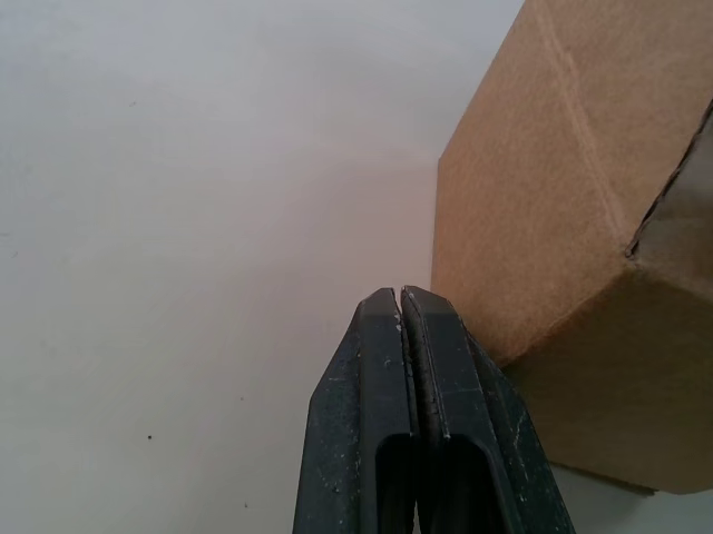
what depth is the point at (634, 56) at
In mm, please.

69

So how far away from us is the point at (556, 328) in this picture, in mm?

64

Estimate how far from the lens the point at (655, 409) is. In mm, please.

73

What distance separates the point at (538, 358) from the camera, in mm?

67

